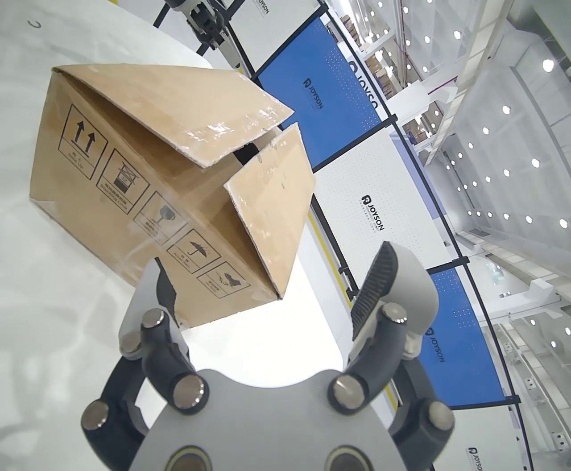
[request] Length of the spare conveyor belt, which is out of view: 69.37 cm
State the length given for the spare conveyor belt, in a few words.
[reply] 69.37 cm
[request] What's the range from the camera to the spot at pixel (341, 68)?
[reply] 7.0 ft
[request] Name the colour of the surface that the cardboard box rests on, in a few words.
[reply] A white surface
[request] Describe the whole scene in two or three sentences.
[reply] A cardboard box with its flaps partly open sits on a white surface in front of a two-fingered gripper. Behind it are blue and white panels with JOYSON branding, in a large bright indoor space with many ceiling lights. The view is tilted.
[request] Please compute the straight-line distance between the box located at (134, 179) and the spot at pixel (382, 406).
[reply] 9.1 ft
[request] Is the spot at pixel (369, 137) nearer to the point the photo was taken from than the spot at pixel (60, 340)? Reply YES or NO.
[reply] NO
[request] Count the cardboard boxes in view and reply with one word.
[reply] One
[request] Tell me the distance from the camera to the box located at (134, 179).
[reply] 0.6 ft
